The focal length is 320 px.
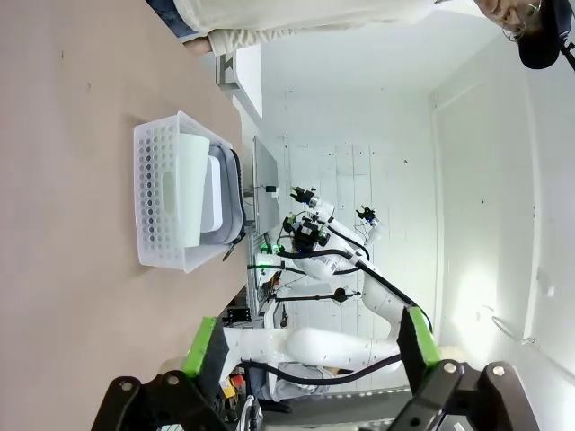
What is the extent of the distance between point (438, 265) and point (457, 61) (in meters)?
2.092

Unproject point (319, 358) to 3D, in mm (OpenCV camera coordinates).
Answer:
(73, 368, 887)

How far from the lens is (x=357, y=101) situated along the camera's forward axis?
123.64 inches

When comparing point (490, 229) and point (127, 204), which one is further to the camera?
point (490, 229)

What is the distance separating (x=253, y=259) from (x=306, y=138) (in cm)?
173.7

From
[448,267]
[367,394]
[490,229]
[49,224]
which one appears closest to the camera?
[49,224]

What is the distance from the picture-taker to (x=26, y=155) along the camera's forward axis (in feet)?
0.675

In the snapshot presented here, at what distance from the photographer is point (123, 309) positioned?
35.9 centimetres

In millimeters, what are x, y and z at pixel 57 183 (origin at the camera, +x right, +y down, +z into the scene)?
(-226, -46, 251)

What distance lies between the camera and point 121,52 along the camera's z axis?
0.343 meters

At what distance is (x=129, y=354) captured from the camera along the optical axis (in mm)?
359

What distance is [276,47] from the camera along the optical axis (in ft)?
7.861

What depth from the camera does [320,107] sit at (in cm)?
321.3

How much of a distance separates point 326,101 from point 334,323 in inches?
94.78

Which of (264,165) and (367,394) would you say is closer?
(264,165)

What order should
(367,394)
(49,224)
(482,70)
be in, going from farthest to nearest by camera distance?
(367,394), (482,70), (49,224)

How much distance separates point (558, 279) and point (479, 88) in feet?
5.023

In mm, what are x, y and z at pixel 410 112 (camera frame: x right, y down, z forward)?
(1202, -1231, 3061)

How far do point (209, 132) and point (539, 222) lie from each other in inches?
79.16

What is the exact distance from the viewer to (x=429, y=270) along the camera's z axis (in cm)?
330.8

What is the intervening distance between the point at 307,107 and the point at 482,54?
1856 millimetres

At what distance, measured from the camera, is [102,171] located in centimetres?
32.8

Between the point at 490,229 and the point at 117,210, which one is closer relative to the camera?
the point at 117,210
